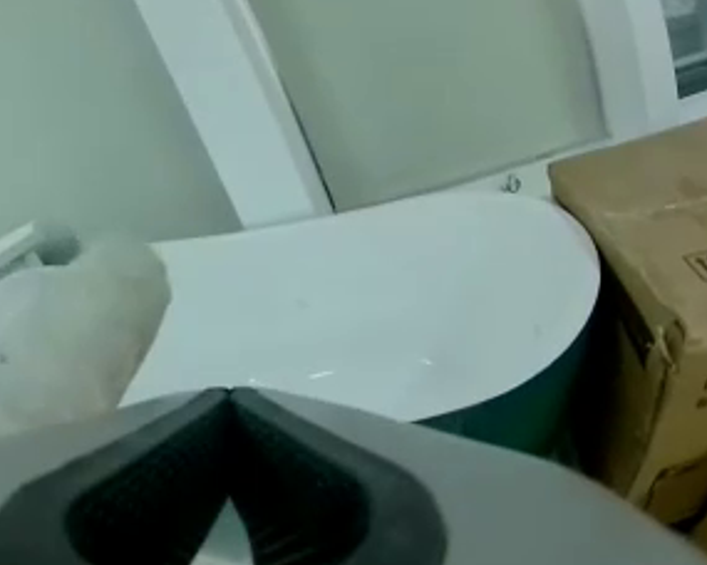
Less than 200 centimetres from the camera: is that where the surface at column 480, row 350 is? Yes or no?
Yes
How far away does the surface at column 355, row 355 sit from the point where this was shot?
94.6 centimetres
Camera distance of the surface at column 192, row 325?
101.3 centimetres
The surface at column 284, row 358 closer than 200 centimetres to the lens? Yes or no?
Yes
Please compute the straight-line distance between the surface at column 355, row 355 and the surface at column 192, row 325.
46.2 centimetres
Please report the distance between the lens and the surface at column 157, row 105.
87.0 centimetres
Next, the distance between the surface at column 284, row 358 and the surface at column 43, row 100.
113.1 centimetres
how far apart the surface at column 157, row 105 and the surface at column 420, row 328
90.8 centimetres
